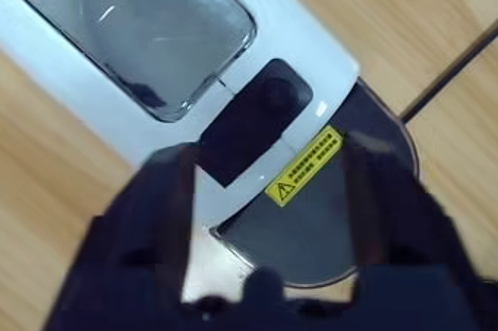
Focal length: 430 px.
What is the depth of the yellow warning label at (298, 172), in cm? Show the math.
Physical span ≈ 4.5 cm
Edge pixels: (273, 199), (337, 133)
Span in the image = √((337 − 273)² + (199 − 133)²) = 92 px
Distance = focal length × physical span / span in the image = 430 × 4.5 / 92 = 21.0 cm
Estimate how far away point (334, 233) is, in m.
0.215
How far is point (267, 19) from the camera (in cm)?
15.4
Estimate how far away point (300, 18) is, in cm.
16.4
